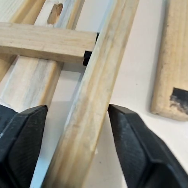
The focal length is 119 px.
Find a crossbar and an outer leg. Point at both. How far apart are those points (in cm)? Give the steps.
Crossbar: pixel (33, 39), depth ≈ 10.6 cm
Outer leg: pixel (95, 89), depth ≈ 8.6 cm
Difference in the image plane ≈ 7.1 cm
Depth difference = 10.6 - 8.6 = 2.0 cm
Straight-line distance = sqrt(difference in the image plane^2 + depth difference^2) = sqrt(7.1^2 + 2.0^2) = 7.4 cm
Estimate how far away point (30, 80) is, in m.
0.107
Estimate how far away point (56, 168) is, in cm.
7.2
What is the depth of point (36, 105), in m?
0.099
